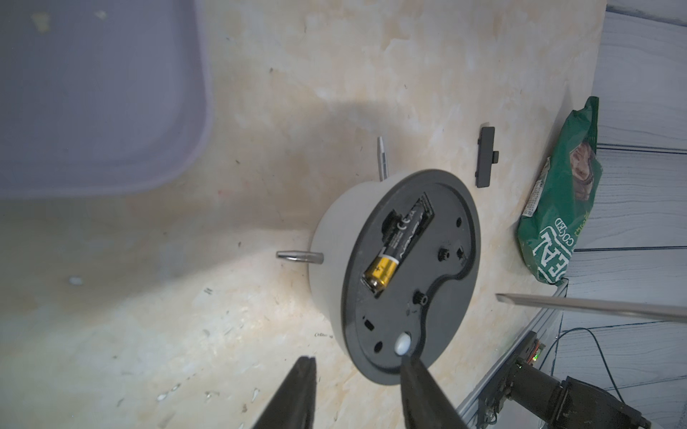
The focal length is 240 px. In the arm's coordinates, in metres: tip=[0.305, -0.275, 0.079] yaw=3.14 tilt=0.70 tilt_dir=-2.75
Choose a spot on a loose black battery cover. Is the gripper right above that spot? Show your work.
Loose black battery cover: pixel (486, 157)
Spot straight below the gripper: (285, 296)
Gap right in the image ~ 0.215 m
Gap up in the image ~ 0.079 m
Image right, in the arm's axes = (cos(yaw), sin(yaw)) = (cos(3.14), sin(3.14)) = (-1.000, 0.002)
Image up, in the arm's axes = (-sin(yaw), cos(yaw)) = (-0.002, -1.000)
Move = gap right * image right + gap up * image up = 0.215 * (-1.000, 0.002) + 0.079 * (-0.002, -1.000) = (-0.215, -0.079) m
Target = tip + move = (0.305, -0.275) + (-0.215, -0.079) = (0.090, -0.354) m
Distance to move = sqrt((-0.215)**2 + (-0.079)**2) = 0.229 m
Lined up (within 0.02 m)? 0.229 >= 0.02, so no
